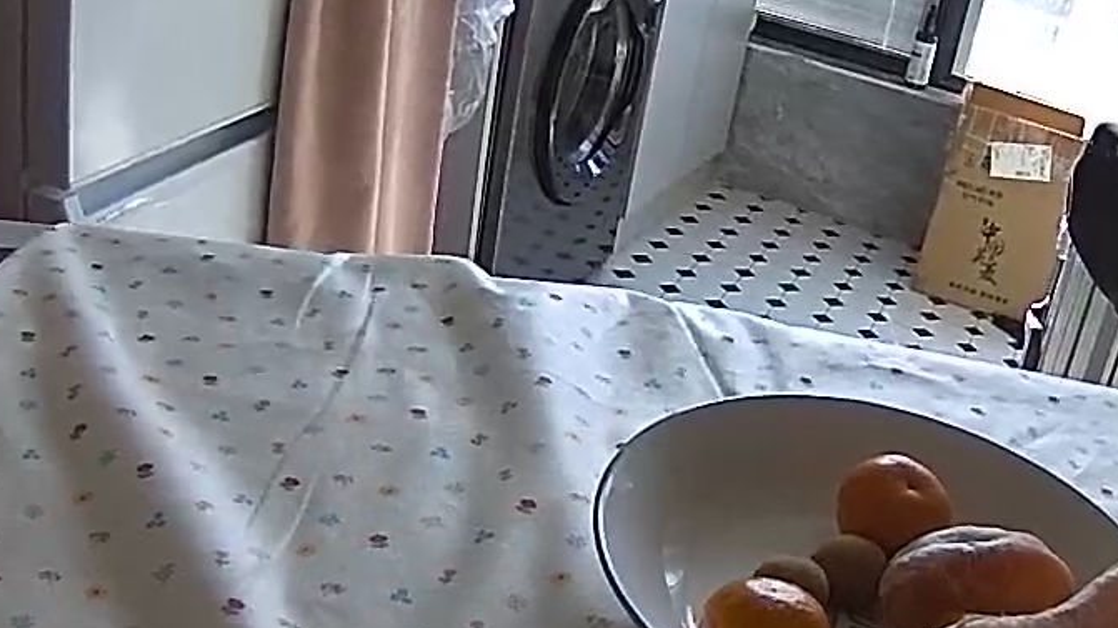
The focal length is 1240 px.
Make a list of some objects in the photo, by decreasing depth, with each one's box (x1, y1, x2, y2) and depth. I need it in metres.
1. cardboard box: [915, 83, 1086, 318], 2.554 m
2. orange fruit: [835, 453, 956, 553], 0.434 m

